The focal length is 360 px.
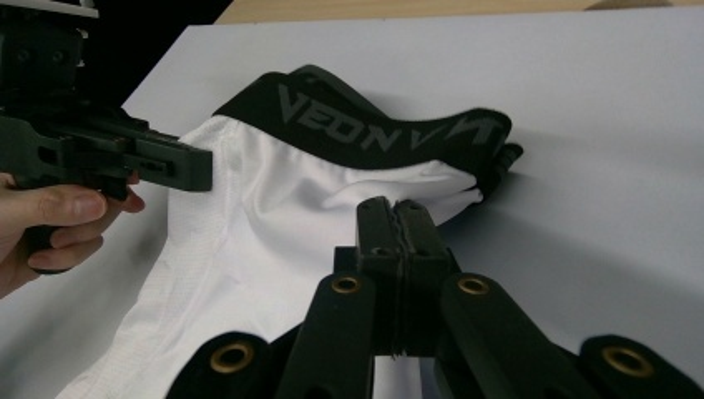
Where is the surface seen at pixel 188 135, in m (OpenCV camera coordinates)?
(-0.091, -0.035, 0.200)

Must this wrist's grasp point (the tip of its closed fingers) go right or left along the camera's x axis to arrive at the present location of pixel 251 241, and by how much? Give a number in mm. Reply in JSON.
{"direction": "left", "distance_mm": 58}

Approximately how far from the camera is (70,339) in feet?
0.89

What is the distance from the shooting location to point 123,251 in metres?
0.30

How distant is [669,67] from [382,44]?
0.554ft

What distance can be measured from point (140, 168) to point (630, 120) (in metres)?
0.23

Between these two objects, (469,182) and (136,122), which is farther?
(136,122)

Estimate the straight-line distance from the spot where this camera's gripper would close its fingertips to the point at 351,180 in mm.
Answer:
52

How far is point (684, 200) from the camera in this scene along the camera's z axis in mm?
121

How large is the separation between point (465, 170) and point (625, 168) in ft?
0.21

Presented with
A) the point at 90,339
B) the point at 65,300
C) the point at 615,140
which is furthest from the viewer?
the point at 65,300

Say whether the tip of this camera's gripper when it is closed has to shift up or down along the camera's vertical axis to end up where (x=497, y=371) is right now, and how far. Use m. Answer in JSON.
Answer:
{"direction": "down", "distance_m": 0.018}

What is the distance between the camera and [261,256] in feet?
0.57

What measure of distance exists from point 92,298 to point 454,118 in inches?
11.97

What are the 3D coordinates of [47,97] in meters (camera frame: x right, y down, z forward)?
(-0.181, -0.061, 0.213)

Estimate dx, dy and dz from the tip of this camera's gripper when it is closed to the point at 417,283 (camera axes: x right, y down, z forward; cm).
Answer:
(0.5, 1.1, -3.7)

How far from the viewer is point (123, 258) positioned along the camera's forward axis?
0.959 ft

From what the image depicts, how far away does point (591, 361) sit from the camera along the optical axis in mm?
54

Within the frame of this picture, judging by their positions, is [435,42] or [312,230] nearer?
[312,230]

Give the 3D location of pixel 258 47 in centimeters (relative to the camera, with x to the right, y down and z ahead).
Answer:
(-9.8, -15.9, 37.7)

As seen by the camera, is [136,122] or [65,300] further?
[65,300]

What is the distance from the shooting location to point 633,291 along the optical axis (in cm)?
11.5

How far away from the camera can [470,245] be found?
15.1 cm

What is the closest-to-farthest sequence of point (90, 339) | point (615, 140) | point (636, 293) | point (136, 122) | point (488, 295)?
point (488, 295), point (636, 293), point (615, 140), point (136, 122), point (90, 339)

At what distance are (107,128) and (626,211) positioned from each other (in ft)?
0.84

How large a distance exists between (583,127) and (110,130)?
9.64 inches

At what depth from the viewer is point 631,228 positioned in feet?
0.41
